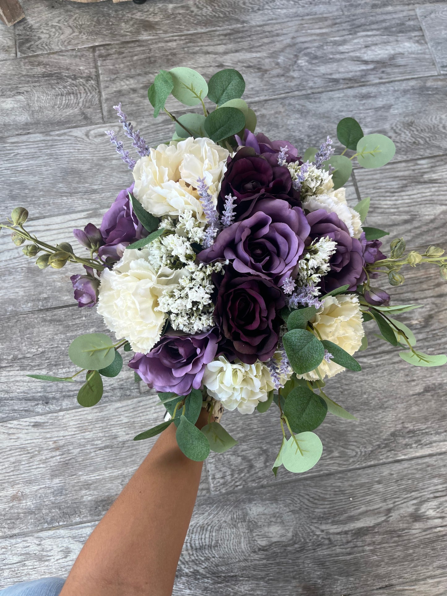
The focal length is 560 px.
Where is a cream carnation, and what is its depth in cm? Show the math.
Pixel: (136, 298)
Edges: (133, 350), (138, 251)
Span in pixels = √((138 - 133)² + (350 - 251)²) = 99 px
True span ≈ 8.7 cm
Depth = focal length · true span / span in pixels = 560 · 8.7 / 99 = 49.2 cm
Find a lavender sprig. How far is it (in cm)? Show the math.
Pixel: (131, 133)
Edges: (115, 105), (145, 155)
Span in pixels = √((145 - 115)² + (155 - 105)²) = 58 px
True span ≈ 5.3 cm
Depth = focal length · true span / span in pixels = 560 · 5.3 / 58 = 51.2 cm
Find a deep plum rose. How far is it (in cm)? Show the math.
Pixel: (263, 241)
Edges: (202, 261), (308, 225)
Span in pixels = √((308 - 202)² + (261 - 225)²) = 112 px
True span ≈ 9.5 cm
Depth = focal length · true span / span in pixels = 560 · 9.5 / 112 = 47.5 cm
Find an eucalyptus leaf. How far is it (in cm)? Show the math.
Pixel: (51, 378)
Edges: (26, 375), (74, 380)
Span in pixels = √((74 - 26)² + (380 - 375)²) = 48 px
True span ≈ 4.7 cm
Depth = focal length · true span / span in pixels = 560 · 4.7 / 48 = 54.8 cm
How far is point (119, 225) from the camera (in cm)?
51.7
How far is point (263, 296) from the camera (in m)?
0.474
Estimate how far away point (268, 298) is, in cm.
47.8
